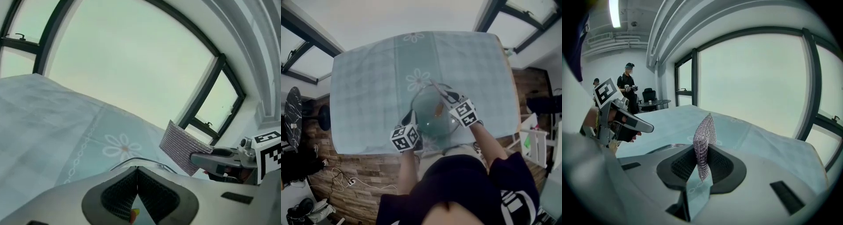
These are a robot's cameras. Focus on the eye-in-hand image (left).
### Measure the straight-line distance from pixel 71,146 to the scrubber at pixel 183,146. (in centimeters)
Around 27.5 centimeters.

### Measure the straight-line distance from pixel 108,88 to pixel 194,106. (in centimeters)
Around 94.7 centimeters.

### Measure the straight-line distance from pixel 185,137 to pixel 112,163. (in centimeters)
Around 19.3 centimeters.

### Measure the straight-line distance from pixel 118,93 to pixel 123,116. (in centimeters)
Around 44.4 centimeters.

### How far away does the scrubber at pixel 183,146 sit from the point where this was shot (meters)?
Around 0.207 meters.

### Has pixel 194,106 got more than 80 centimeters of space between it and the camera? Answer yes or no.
Yes.

